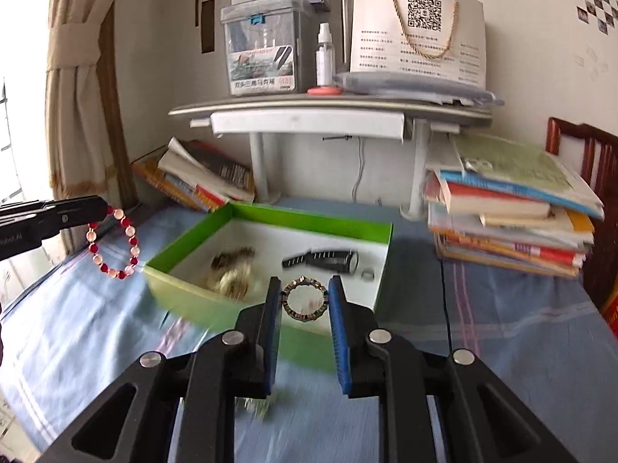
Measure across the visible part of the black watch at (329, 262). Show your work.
True size ≈ 11.2 cm
Edges: (282, 262), (358, 262)
Size in pixels = 358 - 282 = 76 px
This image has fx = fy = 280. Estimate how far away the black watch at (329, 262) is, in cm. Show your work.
Distance = focal length × true size / size in pixels = 280 × 11.2 / 76 = 41.3 cm
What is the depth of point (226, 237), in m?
0.447
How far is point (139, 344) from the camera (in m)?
0.269
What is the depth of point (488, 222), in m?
0.319
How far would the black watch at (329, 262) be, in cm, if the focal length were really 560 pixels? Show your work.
Distance = focal length × true size / size in pixels = 560 × 11.2 / 76 = 82.5 cm
